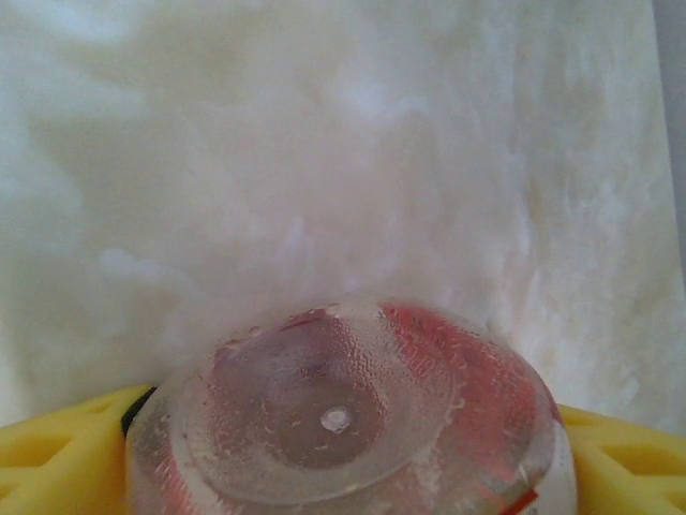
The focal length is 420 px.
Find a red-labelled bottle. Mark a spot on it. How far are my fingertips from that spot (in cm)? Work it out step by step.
Where the fingertips would meet: pixel (339, 414), depth ≈ 9.4 cm
Red-labelled bottle: pixel (343, 414), depth ≈ 6.7 cm
Ahead = object depth - fingertip depth = 6.7 - 9.4 = -2.7 cm
Right of the fingertips ≈ 0.0 cm
Down from the fingertips ≈ -1.0 cm
Distance = √(ahead² + right² + down²) = √((-2.7)² + 0.0² + (-1.0)²) = 2.9 cm
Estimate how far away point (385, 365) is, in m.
0.071
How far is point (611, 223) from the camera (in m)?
0.161
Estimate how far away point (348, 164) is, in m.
0.103
